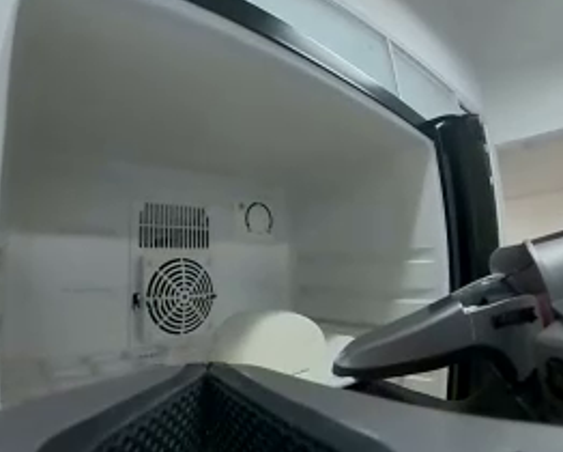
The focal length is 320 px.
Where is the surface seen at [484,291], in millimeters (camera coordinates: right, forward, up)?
(115, 176, -37)

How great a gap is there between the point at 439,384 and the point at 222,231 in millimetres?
282

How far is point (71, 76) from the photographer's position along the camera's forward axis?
5.20 inches

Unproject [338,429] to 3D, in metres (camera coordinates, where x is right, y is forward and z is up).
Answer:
(0.015, 0.070, -0.047)

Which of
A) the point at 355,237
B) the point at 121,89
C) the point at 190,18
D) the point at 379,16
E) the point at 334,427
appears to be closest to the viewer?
the point at 334,427

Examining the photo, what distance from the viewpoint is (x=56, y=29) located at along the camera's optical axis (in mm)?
100

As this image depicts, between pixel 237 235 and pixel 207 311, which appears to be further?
pixel 237 235

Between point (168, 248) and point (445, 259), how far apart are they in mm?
277

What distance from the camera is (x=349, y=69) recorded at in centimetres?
21.4

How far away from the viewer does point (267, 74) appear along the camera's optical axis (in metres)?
0.174

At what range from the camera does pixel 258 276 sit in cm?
40.4

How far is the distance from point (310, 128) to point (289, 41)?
0.094 meters

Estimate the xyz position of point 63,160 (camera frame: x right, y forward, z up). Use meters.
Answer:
(-0.185, 0.233, 0.056)

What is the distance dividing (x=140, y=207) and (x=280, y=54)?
0.210 m

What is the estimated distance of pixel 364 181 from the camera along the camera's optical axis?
37.2 centimetres

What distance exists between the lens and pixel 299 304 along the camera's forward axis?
0.429 m

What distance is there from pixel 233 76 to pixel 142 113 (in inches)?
2.62

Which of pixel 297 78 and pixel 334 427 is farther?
pixel 297 78

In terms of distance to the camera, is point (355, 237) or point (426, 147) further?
point (355, 237)

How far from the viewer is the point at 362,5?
5.630ft

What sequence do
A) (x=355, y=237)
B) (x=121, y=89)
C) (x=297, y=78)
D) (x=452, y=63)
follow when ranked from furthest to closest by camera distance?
(x=452, y=63) → (x=355, y=237) → (x=297, y=78) → (x=121, y=89)

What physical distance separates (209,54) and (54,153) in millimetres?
170

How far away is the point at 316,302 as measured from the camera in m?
0.411
